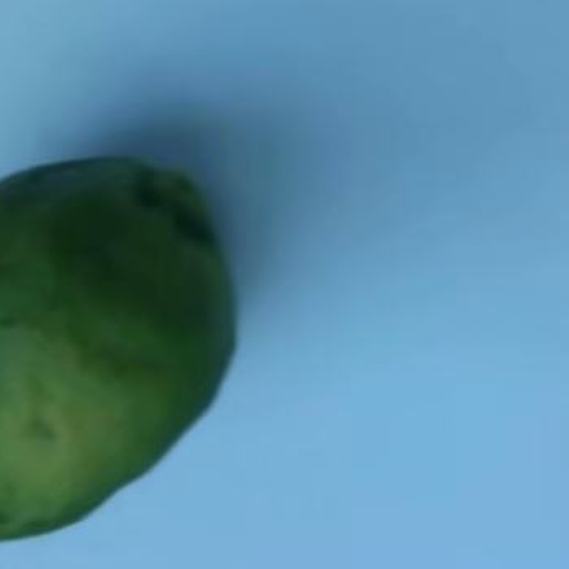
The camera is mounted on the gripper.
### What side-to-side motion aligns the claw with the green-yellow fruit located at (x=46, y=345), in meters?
0.034 m to the left

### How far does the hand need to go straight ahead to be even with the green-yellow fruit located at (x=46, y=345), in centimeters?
3.1 cm

